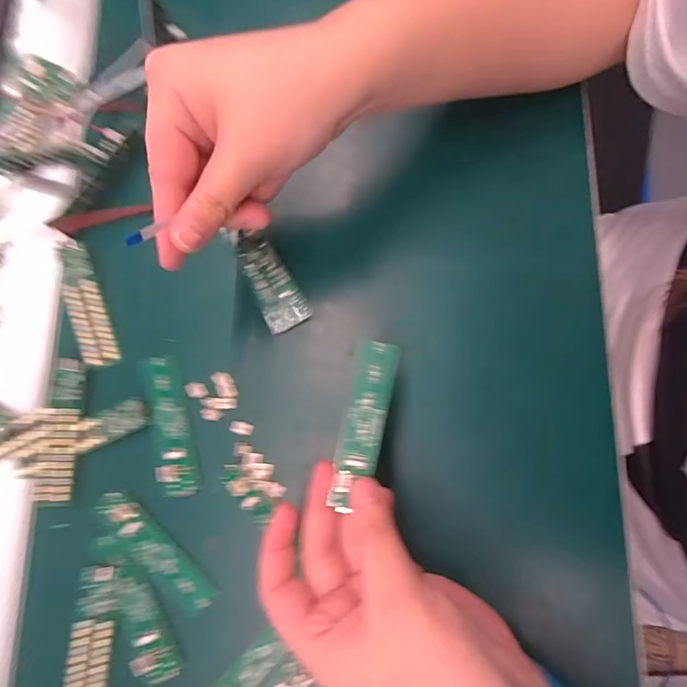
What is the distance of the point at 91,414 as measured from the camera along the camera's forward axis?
0.274 metres

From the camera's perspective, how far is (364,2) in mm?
206

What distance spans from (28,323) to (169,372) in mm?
109

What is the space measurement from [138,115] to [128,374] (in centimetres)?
18.8

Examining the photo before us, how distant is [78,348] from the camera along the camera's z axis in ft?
0.934

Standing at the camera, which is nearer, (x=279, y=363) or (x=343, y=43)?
(x=343, y=43)

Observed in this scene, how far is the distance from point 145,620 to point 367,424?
0.167 m

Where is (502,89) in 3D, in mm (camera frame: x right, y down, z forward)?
(98, -154, 270)

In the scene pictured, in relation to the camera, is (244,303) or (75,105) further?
(75,105)

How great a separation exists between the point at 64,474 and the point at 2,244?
0.545ft

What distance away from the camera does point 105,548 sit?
25.8 cm

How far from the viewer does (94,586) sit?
9.77 inches

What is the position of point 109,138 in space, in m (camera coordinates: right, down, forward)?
(-0.149, -0.131, 0.305)

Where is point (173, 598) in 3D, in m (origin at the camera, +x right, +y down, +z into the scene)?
(-0.094, 0.144, 0.250)

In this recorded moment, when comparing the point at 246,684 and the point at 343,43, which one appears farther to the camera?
the point at 246,684

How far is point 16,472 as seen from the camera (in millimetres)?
275

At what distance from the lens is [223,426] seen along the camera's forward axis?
269 mm

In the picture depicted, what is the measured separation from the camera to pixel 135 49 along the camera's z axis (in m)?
0.318

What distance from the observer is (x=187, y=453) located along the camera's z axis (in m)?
0.268

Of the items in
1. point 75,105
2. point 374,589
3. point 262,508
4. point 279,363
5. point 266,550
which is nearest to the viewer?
point 374,589

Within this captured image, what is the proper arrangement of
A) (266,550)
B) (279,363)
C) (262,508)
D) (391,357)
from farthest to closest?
(279,363)
(262,508)
(391,357)
(266,550)

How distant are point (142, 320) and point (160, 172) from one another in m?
0.120

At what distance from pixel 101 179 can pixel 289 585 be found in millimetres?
272
